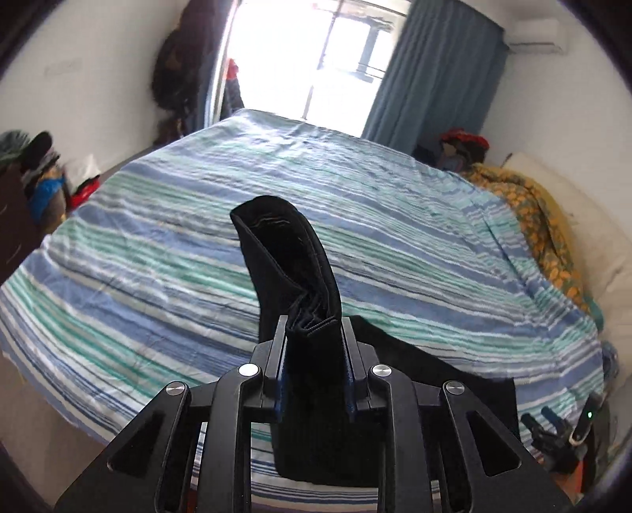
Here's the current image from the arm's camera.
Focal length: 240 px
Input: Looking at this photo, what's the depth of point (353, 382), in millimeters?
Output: 74
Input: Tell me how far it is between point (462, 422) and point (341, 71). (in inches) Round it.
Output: 114
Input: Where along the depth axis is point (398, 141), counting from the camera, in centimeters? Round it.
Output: 202
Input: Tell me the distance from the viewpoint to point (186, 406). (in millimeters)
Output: 59
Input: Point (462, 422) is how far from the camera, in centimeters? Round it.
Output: 5
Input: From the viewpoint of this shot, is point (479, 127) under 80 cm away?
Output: No
